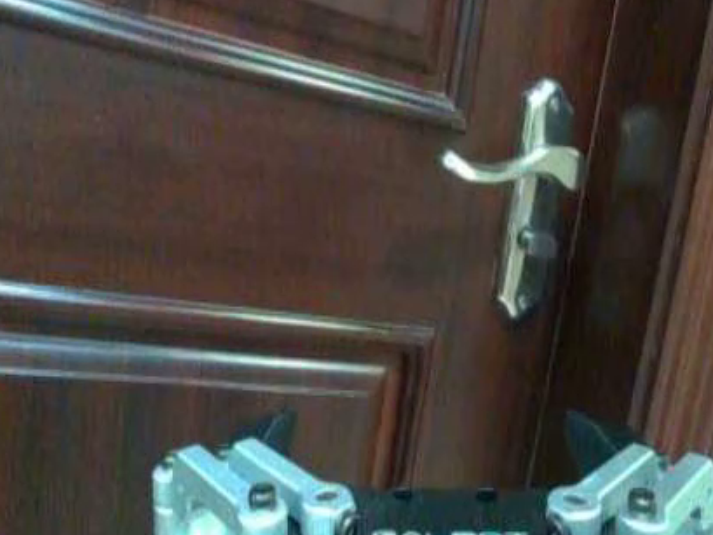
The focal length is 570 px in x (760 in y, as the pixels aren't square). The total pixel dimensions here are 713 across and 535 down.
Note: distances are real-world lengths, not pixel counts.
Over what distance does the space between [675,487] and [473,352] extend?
13.77 inches

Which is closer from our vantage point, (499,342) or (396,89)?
(396,89)

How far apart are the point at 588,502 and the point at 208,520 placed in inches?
3.97

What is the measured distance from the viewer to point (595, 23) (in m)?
0.448

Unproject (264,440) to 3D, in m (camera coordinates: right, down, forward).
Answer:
(-0.026, 0.036, 0.164)

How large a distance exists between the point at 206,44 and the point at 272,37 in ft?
0.144

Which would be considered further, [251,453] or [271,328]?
[271,328]

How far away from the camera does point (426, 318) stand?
1.520ft

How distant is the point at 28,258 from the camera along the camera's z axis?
0.381 metres

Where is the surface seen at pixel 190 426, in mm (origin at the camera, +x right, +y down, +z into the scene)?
(-120, 87, 431)

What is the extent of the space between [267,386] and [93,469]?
127 millimetres

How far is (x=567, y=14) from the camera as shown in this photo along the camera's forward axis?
0.441 m

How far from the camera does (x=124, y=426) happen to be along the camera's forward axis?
0.419 m

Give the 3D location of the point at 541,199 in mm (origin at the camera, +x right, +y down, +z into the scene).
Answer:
(153, -42, 453)

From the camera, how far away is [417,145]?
1.415ft

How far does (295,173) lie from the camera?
0.412m

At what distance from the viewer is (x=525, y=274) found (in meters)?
0.468

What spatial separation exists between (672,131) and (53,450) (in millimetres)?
471

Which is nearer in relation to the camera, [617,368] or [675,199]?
[675,199]

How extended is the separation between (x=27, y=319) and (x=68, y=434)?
67 millimetres

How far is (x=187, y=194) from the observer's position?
396 mm

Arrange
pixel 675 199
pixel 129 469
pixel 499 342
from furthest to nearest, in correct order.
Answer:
1. pixel 499 342
2. pixel 129 469
3. pixel 675 199

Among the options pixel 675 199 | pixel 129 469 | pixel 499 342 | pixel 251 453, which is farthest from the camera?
pixel 499 342
